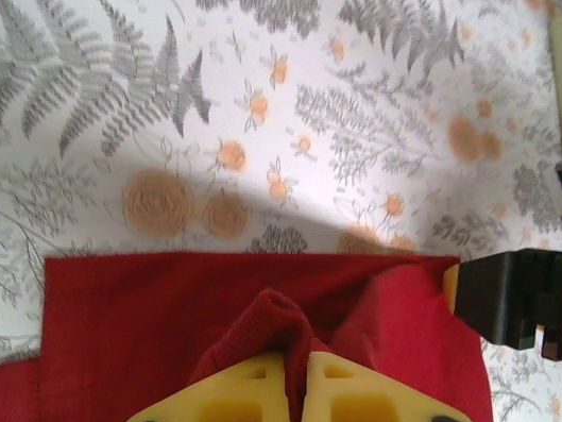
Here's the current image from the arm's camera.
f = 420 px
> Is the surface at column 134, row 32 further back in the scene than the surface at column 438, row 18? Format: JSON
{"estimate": false}
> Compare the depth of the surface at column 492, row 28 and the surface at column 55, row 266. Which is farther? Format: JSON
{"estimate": "surface at column 492, row 28"}
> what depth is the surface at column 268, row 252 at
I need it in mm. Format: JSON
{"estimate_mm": 264}
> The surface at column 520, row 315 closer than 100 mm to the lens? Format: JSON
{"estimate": false}
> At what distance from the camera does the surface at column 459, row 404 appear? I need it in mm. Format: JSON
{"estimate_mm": 282}
